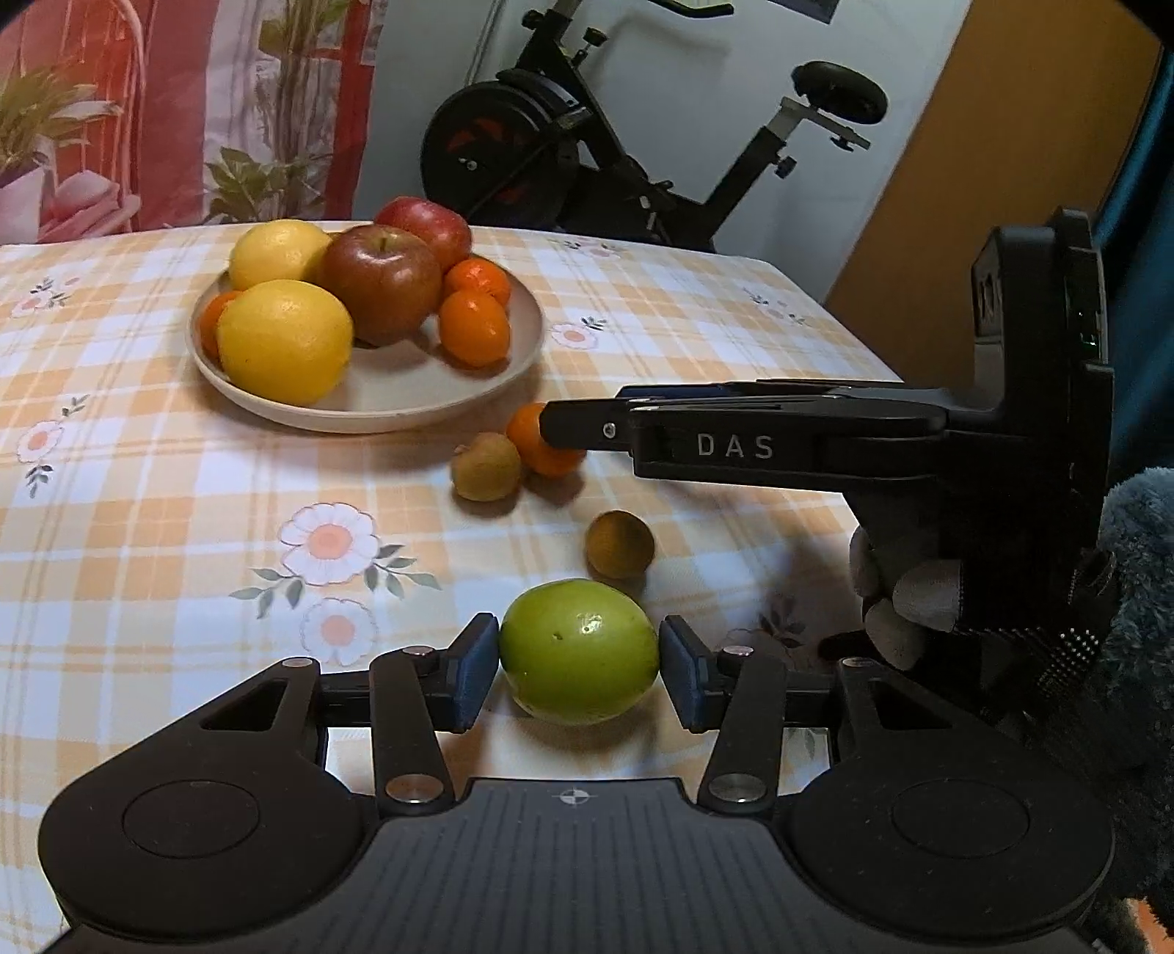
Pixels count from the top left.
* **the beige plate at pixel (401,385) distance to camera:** 25.9 cm
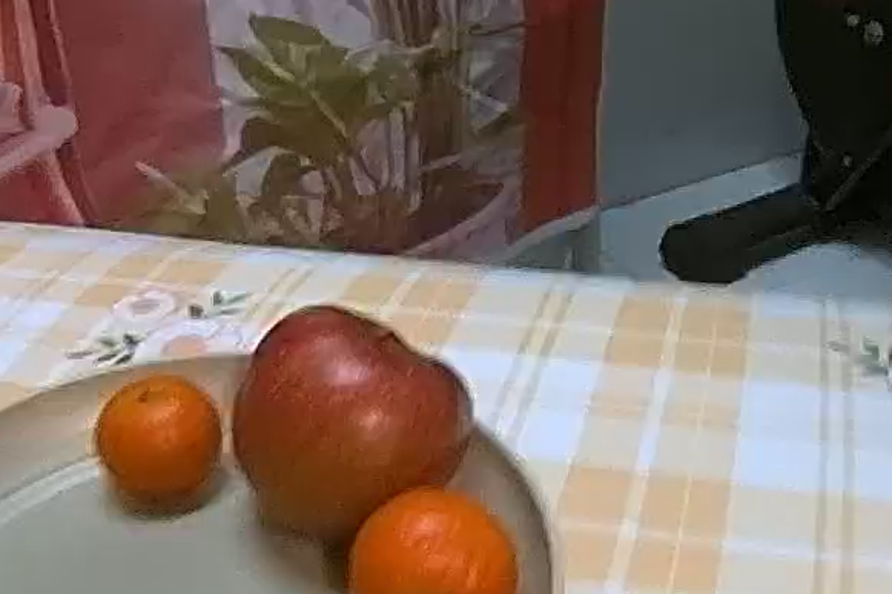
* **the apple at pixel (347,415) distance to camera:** 28.3 cm
